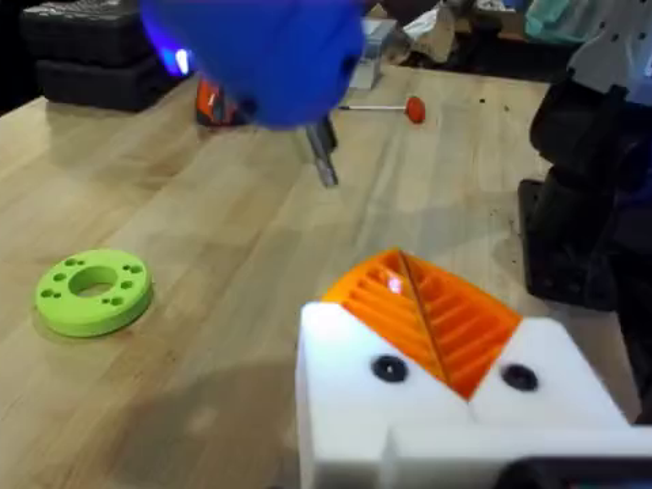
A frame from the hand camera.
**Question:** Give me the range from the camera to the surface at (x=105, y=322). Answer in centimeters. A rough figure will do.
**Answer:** 36 centimeters

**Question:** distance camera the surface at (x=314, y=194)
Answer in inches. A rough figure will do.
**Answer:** 22 inches

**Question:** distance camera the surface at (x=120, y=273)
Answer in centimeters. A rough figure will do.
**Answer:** 39 centimeters

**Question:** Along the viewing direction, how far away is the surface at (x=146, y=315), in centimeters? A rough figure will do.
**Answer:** 38 centimeters

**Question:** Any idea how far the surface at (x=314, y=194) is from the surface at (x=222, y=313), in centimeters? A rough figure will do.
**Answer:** 20 centimeters

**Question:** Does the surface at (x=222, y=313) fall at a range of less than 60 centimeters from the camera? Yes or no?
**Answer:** yes

